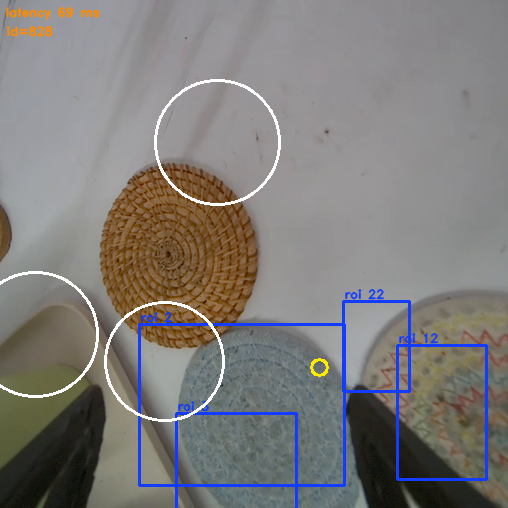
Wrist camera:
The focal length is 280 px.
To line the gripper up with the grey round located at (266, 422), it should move 27 millimeters right and 74 millimeters down.
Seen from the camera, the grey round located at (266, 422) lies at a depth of 164 millimeters.
